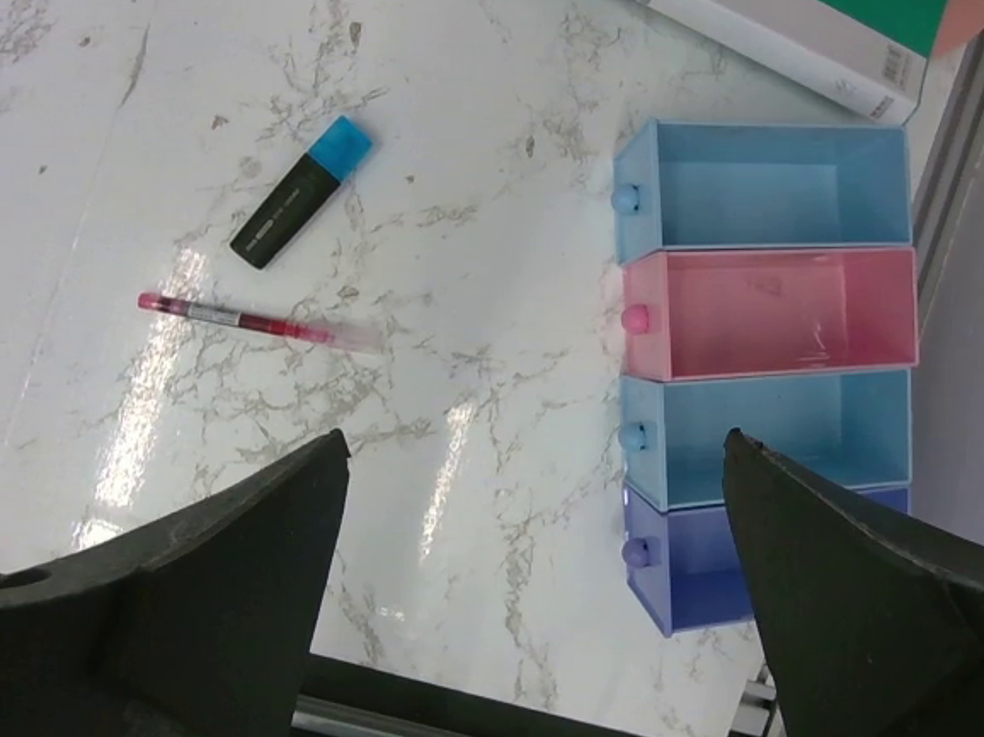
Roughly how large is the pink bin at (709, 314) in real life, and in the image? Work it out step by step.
True size ~ 18.2 cm
Edge pixels: (622, 318), (916, 306)
Size in pixels = sqrt((916 - 622)**2 + (318 - 306)**2) = 294 px
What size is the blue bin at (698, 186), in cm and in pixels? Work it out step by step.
True size ~ 18.1 cm
Edge pixels: (614, 193), (908, 174)
Size in pixels = sqrt((908 - 614)**2 + (193 - 174)**2) = 295 px
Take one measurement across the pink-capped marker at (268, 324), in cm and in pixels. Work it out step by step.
True size ~ 14.3 cm
Edge pixels: (138, 302), (379, 343)
Size in pixels = sqrt((379 - 138)**2 + (343 - 302)**2) = 244 px
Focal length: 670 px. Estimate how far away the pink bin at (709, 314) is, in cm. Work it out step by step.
Depth = focal length * true size / size in pixels = 670 * 18.2 / 294 = 41.5 cm
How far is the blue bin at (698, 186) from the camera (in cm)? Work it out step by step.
Depth = focal length * true size / size in pixels = 670 * 18.1 / 295 = 41.1 cm
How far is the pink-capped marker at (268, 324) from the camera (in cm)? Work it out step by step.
Depth = focal length * true size / size in pixels = 670 * 14.3 / 244 = 39.3 cm
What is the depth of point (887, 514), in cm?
9.5
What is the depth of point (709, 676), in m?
0.475
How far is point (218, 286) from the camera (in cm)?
40.7
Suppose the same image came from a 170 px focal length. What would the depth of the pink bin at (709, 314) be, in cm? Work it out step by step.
Depth = focal length * true size / size in pixels = 170 * 18.2 / 294 = 10.5 cm
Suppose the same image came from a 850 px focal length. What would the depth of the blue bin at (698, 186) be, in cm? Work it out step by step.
Depth = focal length * true size / size in pixels = 850 * 18.1 / 295 = 52.2 cm
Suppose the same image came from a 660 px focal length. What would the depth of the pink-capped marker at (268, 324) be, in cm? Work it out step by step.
Depth = focal length * true size / size in pixels = 660 * 14.3 / 244 = 38.7 cm
